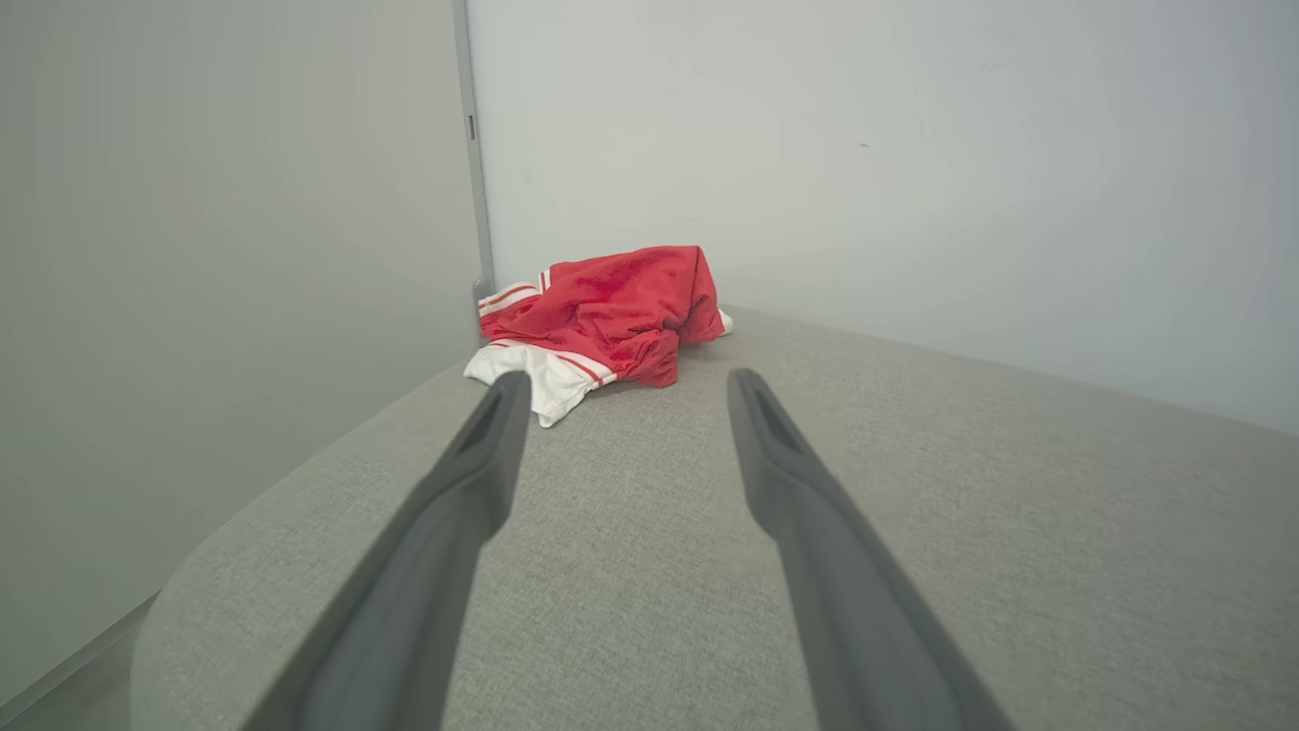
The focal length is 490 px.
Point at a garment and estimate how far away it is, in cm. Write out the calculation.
Location: (589, 328)
Opposite edges: (465, 375), (714, 289)
Apparent size = √((714 - 465)² + (375 - 289)²) = 263 px
Physical size ≈ 21.9 cm
Depth = focal length × physical size / apparent size = 490 × 21.9 / 263 = 40.8 cm
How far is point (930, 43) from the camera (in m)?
0.528
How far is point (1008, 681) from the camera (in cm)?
19.8
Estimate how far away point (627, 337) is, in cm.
37.4
